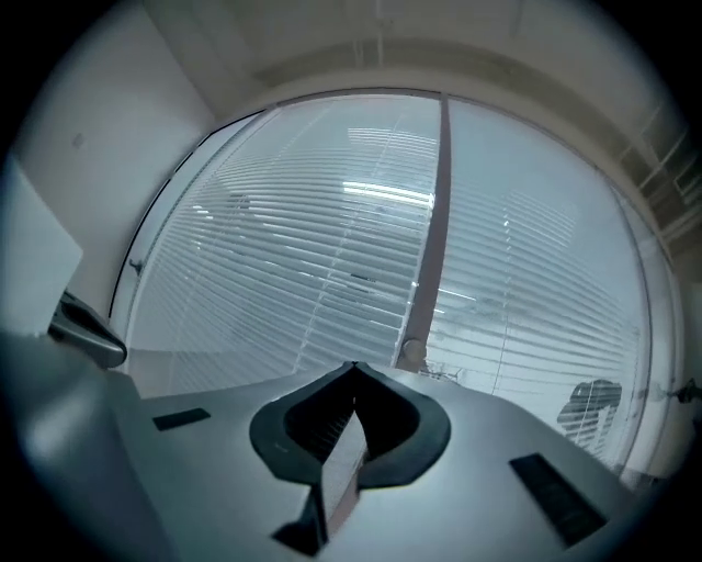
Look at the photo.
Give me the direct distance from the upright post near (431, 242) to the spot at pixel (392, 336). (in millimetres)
164

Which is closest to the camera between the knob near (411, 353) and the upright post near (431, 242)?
knob

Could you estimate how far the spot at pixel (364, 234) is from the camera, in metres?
0.290

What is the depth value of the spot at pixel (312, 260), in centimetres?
29.2

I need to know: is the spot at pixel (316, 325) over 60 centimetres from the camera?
No.

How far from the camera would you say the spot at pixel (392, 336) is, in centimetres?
22.2

